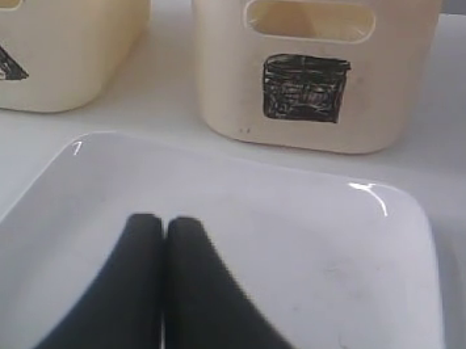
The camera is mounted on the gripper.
Sideways adjustment for the square bin at pixel (315,26)? No need to be exact. Reply in plain English. Answer: Roughly 11 cm to the right.
quick check: the white plate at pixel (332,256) left or right of the tool tip
Reply in plain English. Answer: Looks like right.
Compute the distance along the gripper's forward axis from the finger tips to the white plate. No need to be exact. Reply in plain English. Answer: Still 21 cm.
remaining end effector advance to the square bin at pixel (315,26)? No need to be exact. Reply in plain English. Answer: Estimated 35 cm.
